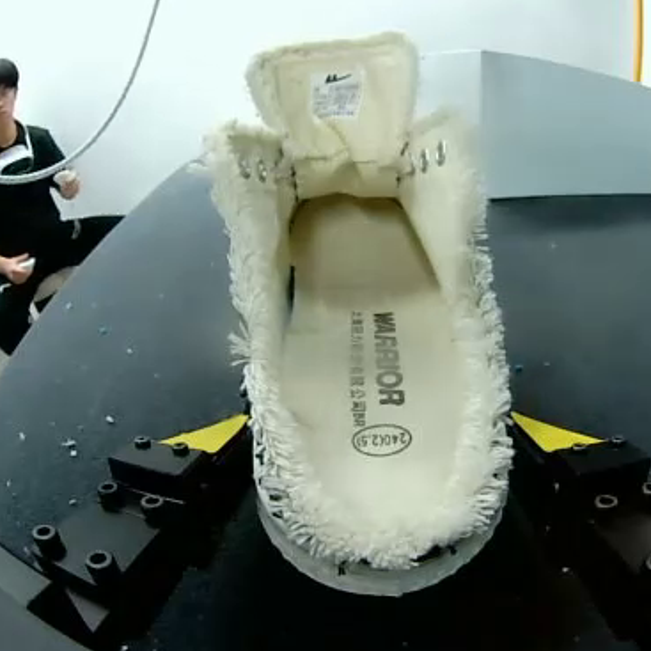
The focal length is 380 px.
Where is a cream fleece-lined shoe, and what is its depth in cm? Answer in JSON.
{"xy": [352, 204], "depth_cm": 18.9}
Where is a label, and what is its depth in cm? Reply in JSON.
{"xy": [336, 91], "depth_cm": 15.4}
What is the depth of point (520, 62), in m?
0.274
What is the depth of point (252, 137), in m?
0.128
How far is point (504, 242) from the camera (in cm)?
26.6
